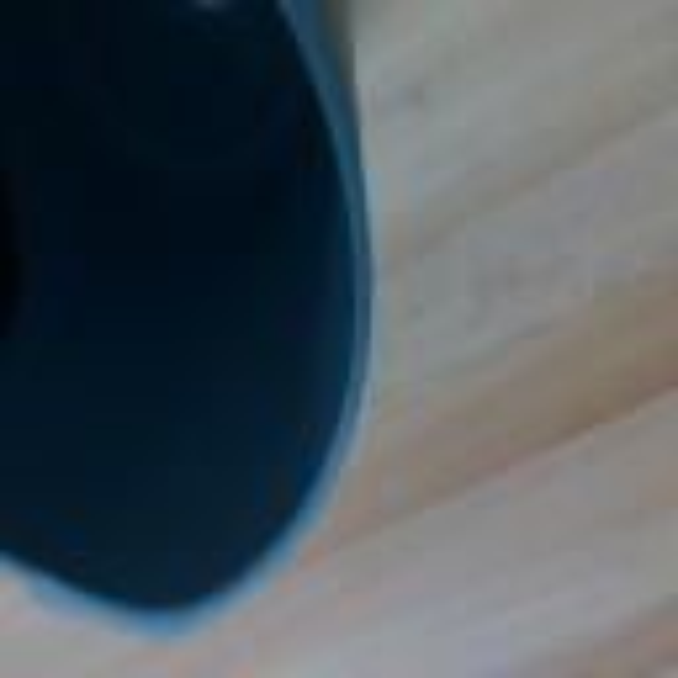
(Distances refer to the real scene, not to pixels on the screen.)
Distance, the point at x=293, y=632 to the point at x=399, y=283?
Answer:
about 11.7 cm
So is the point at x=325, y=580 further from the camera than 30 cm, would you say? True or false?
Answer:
false
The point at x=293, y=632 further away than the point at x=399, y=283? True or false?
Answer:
true
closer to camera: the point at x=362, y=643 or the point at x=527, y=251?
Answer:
the point at x=527, y=251
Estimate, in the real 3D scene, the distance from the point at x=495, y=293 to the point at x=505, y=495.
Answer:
about 5.9 cm
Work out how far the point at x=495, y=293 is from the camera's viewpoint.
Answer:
about 18.3 cm
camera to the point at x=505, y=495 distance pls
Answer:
about 21.5 cm
